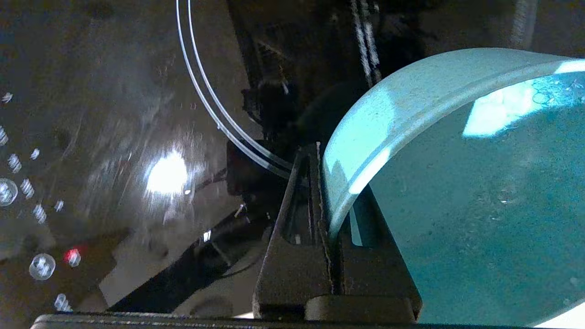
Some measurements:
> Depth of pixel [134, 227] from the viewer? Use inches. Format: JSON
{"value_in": 7.7}
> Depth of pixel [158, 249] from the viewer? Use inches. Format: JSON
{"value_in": 8.0}
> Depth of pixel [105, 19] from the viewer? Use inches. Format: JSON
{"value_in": 6.6}
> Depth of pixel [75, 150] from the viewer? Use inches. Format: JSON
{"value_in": 7.2}
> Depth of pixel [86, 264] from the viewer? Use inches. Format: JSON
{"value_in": 7.7}
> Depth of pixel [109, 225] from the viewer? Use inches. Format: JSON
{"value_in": 7.6}
